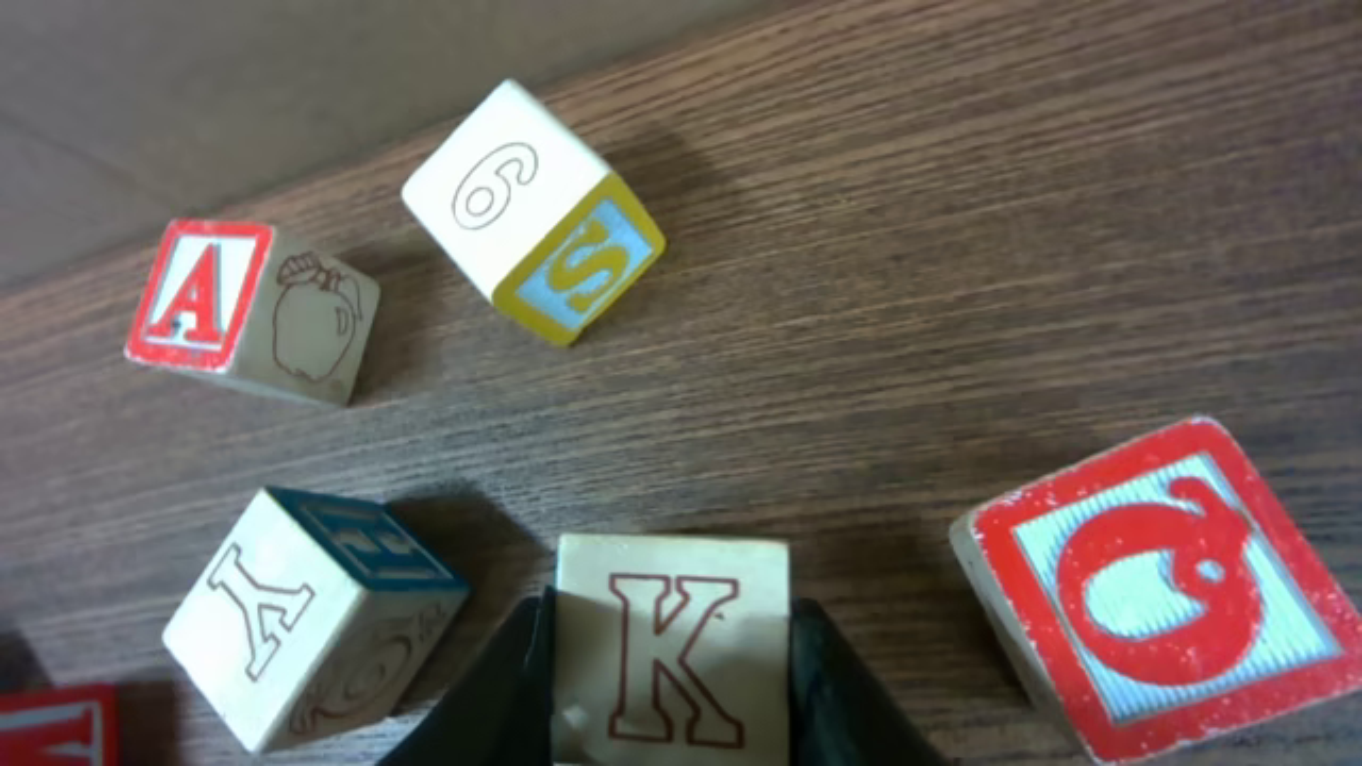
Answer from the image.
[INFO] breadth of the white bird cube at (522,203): 3 cm.
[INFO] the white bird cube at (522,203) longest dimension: 4 cm.
